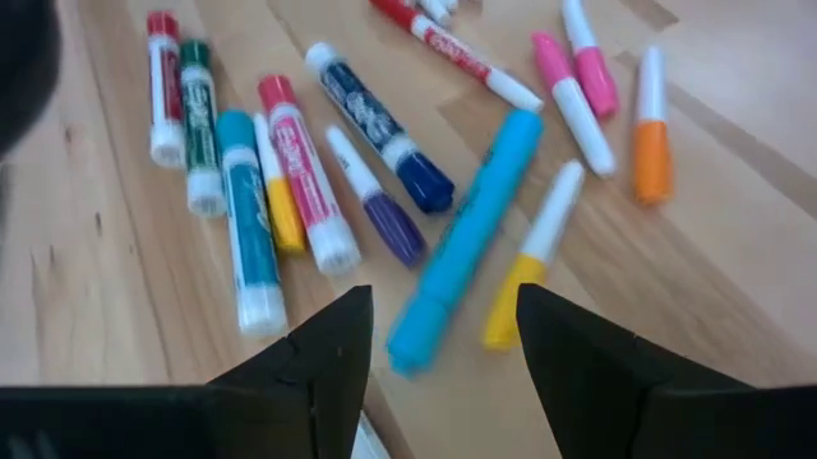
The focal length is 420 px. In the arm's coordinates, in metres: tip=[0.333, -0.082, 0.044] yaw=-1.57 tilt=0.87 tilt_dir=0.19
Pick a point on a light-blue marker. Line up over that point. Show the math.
Light-blue marker: pixel (466, 242)
Going straight down, the gripper lands at: (470, 351)
Gap right in the picture ≈ 0.003 m
Gap up in the picture ≈ 0.038 m
Picture right, in the arm's axes = (cos(yaw), sin(yaw)) = (cos(-1.57), sin(-1.57)) = (0.001, -1.000)
Picture up, in the arm's axes = (-sin(yaw), cos(yaw)) = (1.000, 0.001)
Move = gap right · picture right + gap up · picture up = 0.003 · (0.001, -1.000) + 0.038 · (1.000, 0.001) = (0.038, -0.003) m
New position = tip + move = (0.333, -0.082) + (0.038, -0.003) = (0.371, -0.085) m
Length of the move = √(0.038² + (-0.003)²) = 0.038 m
Lined up to begin with (within 0.02 m)? 0.038 ≥ 0.02, so no
